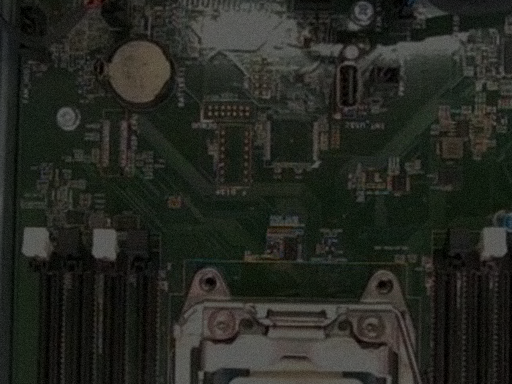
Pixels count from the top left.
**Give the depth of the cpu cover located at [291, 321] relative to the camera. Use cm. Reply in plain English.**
19.2 cm from the camera.

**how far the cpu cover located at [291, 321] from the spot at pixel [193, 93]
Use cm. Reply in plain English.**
~7.9 cm

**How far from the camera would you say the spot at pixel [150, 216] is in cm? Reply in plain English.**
Approximately 20.1 cm.

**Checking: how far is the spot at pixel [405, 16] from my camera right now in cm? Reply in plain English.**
Around 19.3 cm.

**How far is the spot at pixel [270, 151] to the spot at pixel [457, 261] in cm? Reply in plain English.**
~6.8 cm

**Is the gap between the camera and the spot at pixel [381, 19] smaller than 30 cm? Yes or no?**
Yes

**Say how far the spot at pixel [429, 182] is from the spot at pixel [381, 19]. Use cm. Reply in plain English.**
Approximately 5.5 cm.

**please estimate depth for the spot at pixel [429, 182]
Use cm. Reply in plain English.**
Roughly 20.0 cm from the viewpoint.

